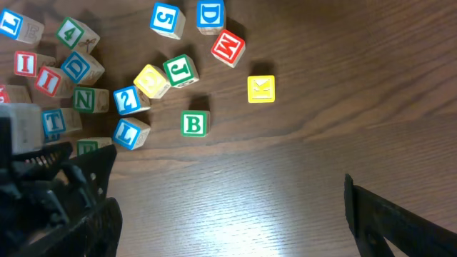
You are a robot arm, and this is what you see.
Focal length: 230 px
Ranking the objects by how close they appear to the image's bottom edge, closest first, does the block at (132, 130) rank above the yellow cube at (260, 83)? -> yes
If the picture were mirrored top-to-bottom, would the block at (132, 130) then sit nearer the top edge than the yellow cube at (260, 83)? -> yes
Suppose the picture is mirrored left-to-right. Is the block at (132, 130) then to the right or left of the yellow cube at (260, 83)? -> right
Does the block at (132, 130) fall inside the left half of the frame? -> yes
